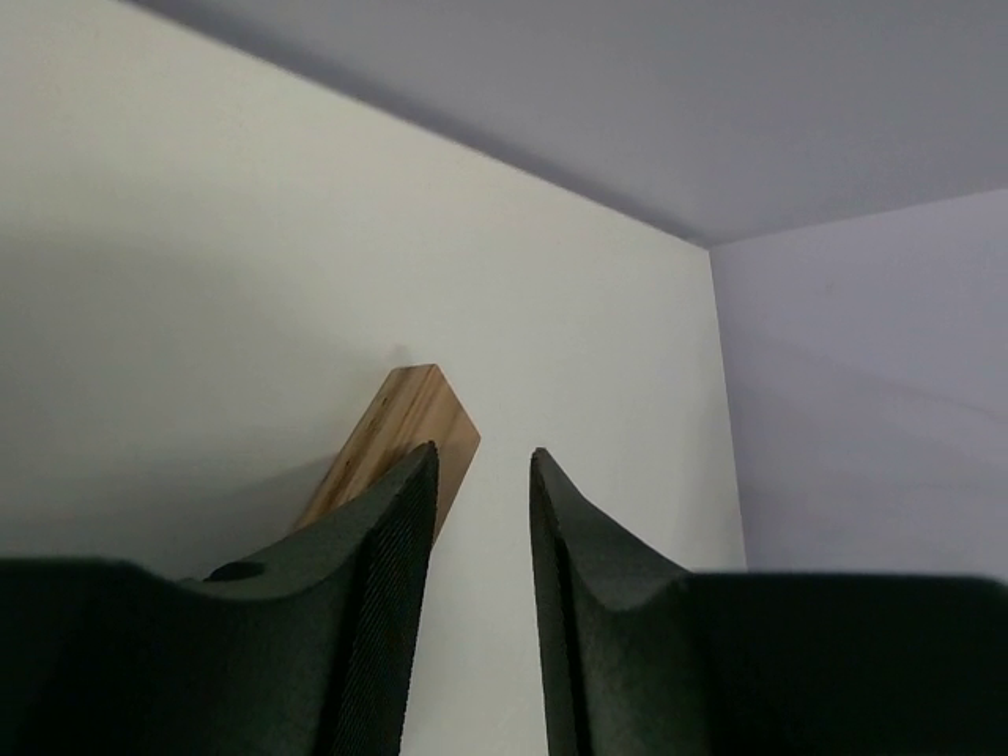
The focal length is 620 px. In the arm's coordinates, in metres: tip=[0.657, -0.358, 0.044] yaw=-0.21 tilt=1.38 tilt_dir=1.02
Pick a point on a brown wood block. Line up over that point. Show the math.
Brown wood block: at (415, 410)
Going straight down, the gripper lands at: (393, 462)
Offset right in the picture ≈ -0.008 m (measured parallel to the ground, though from here the point appears right of the landing spot)
Offset up in the picture ≈ 0.010 m
Picture right, in the arm's axes = (cos(yaw), sin(yaw)) = (cos(-0.21), sin(-0.21)) = (0.978, -0.208)
Picture up, in the arm's axes = (-sin(yaw), cos(yaw)) = (0.208, 0.978)
Move = offset right × picture right + offset up × picture up = -0.008 × (0.978, -0.208) + 0.010 × (0.208, 0.978) = (-0.006, 0.011) m
Target = tip + move = (0.657, -0.358) + (-0.006, 0.011) = (0.651, -0.347) m
Length of the move = √((-0.006)² + 0.011²) = 0.013 m
Lined up to begin with (within 0.02 m)? 0.013 < 0.02, so yes
